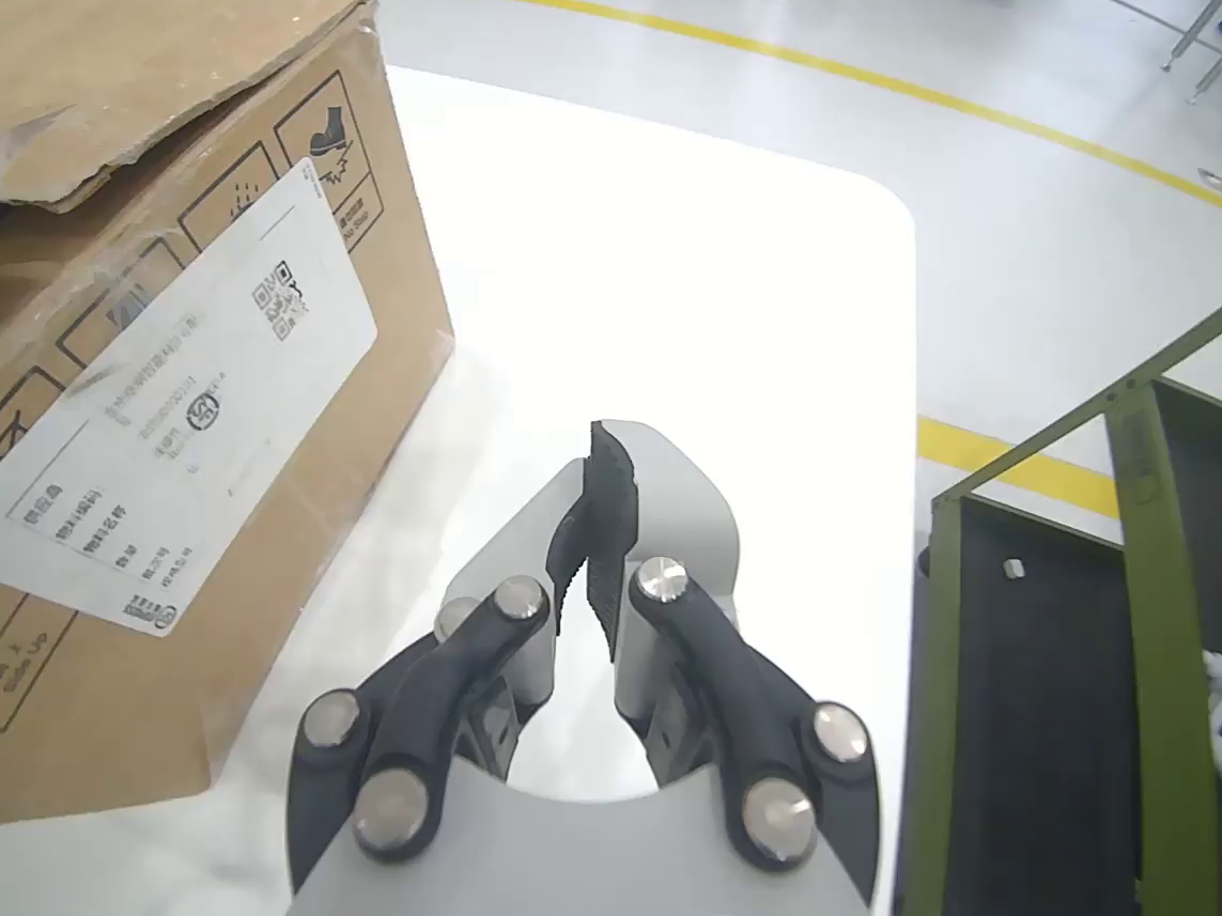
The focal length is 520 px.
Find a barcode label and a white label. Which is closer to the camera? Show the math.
Barcode label: at (276, 295), depth ~ 15.6 cm
White label: at (124, 495), depth ~ 12.8 cm
Comparison: 12.8 < 15.6
Closer to the camera: white label
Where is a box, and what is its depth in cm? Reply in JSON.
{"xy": [152, 104], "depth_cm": 11.6}
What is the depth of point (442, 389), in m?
0.28
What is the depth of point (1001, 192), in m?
1.46
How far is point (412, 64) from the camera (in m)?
1.53
